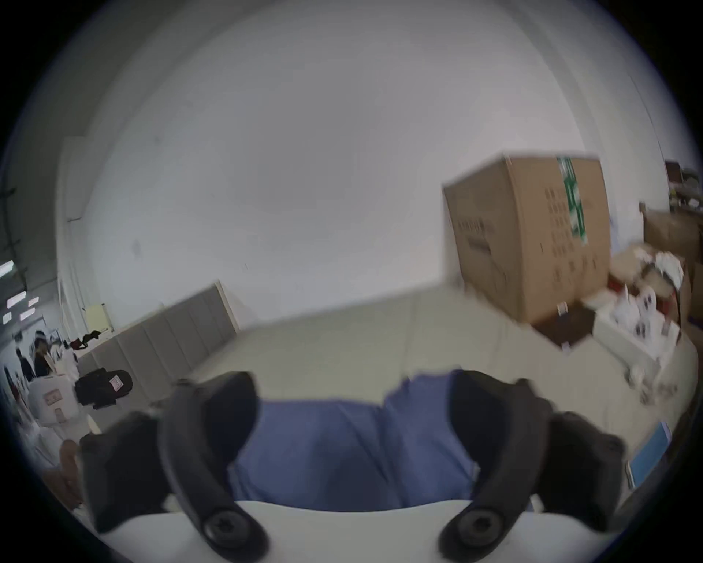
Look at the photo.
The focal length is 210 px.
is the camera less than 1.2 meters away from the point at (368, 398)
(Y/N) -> Y
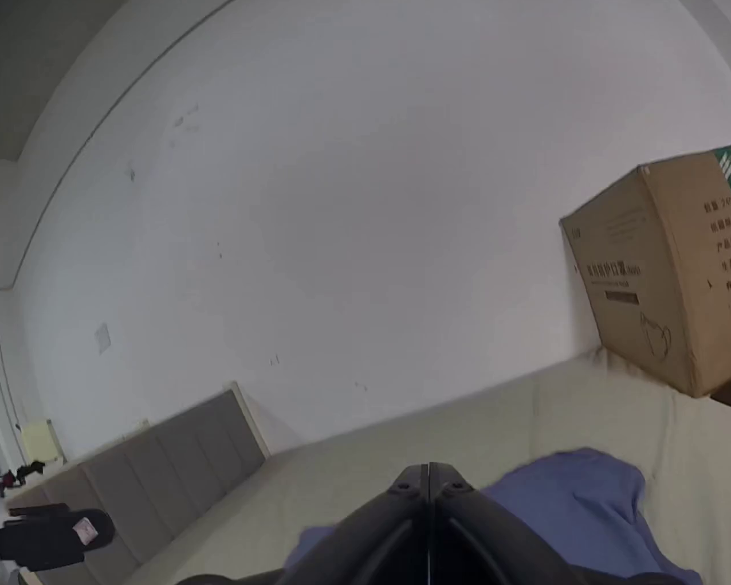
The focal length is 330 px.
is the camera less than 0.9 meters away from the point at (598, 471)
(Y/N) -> Y
